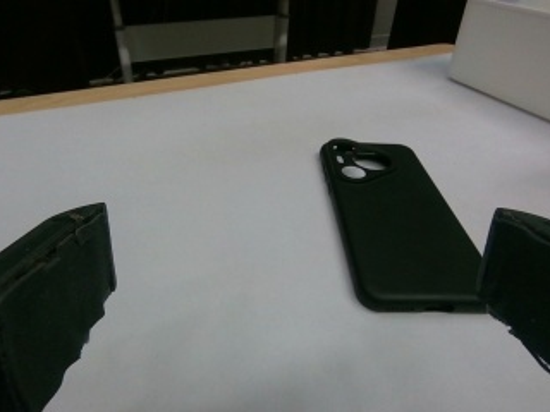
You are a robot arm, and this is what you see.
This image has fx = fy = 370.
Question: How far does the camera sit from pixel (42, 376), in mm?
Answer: That's 63 mm.

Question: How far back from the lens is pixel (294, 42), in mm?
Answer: About 2399 mm from the camera.

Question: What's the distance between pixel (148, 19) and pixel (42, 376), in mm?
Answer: Best guess: 1756 mm.

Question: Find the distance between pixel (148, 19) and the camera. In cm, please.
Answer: 154.0 cm from the camera.

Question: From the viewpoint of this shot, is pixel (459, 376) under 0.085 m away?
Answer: Nope.

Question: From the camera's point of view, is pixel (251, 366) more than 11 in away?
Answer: Nope.

